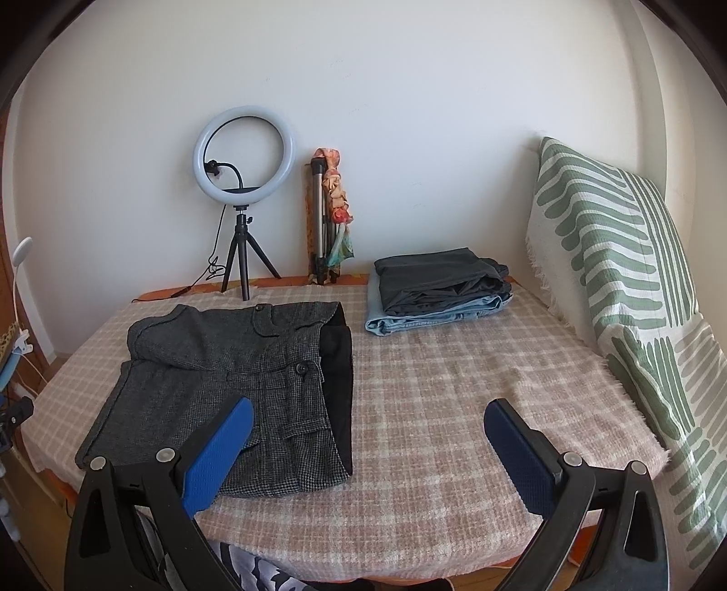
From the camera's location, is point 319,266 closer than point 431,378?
No

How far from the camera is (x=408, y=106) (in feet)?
1.700

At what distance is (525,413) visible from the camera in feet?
0.978

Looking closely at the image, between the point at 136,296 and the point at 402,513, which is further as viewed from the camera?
the point at 136,296

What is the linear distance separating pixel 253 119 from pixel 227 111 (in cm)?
7.2

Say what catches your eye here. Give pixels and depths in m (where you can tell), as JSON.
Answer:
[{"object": "folded stand", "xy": [327, 218], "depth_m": 0.602}, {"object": "green-striped pillow", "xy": [636, 282]}, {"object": "bed cover", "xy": [455, 409], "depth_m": 0.325}, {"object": "tripod", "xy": [242, 246], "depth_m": 0.589}]

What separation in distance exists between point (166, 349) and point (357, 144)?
0.580 m

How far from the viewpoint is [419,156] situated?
22.98 inches

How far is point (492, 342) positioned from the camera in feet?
1.467

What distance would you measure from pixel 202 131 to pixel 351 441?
0.688 m

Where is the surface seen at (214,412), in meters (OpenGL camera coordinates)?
(-0.193, -0.123, -0.302)

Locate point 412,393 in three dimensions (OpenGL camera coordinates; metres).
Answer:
(0.059, -0.103, -0.353)

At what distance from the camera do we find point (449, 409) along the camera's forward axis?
0.326m

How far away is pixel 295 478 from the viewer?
0.219m

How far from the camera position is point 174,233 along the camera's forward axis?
647 millimetres

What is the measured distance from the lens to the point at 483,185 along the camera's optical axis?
61.5cm

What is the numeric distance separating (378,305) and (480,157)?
463mm

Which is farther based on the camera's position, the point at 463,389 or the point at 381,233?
the point at 381,233
